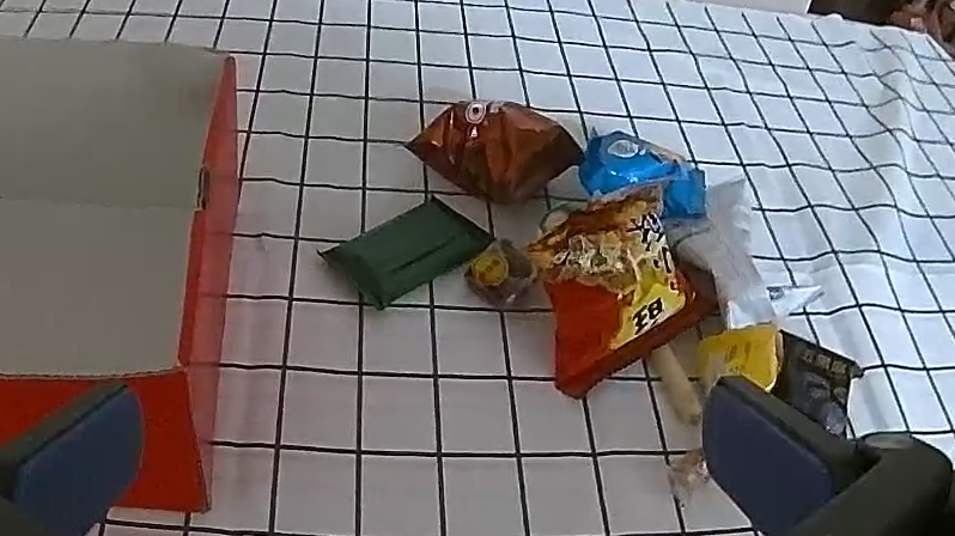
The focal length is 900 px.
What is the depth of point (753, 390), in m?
0.13
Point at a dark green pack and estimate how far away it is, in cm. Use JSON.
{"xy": [406, 251], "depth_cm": 49.9}
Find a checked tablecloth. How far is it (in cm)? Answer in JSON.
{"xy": [615, 24], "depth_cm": 74.8}
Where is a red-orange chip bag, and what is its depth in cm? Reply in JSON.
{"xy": [615, 287], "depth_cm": 43.5}
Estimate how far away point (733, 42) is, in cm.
75.3
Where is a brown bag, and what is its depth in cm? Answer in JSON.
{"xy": [496, 150], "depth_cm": 53.0}
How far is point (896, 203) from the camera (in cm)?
59.5
